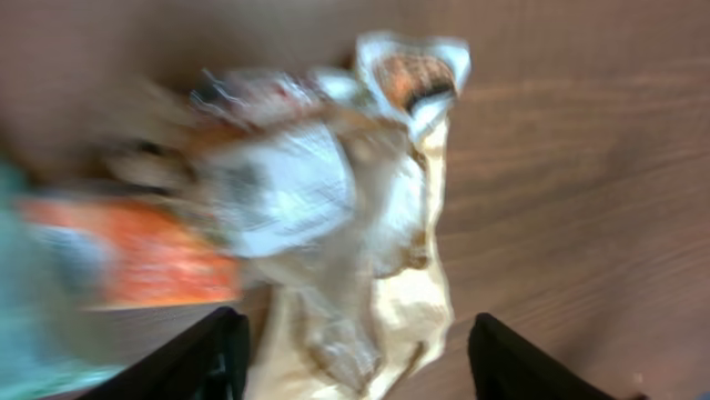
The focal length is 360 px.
range to point (260, 237)	13 centimeters
range point (488, 187) to point (243, 275)	16 centimeters
sensor-to-point (488, 187) distance	23 centimeters
point (119, 340) camera depth	19 centimeters
true distance point (112, 156) to point (119, 340)	10 centimeters
point (34, 298) vs point (98, 17) nearer	Point (98, 17)
depth of point (112, 156)	15 centimeters
measured distance point (34, 298) to point (260, 237)	12 centimeters
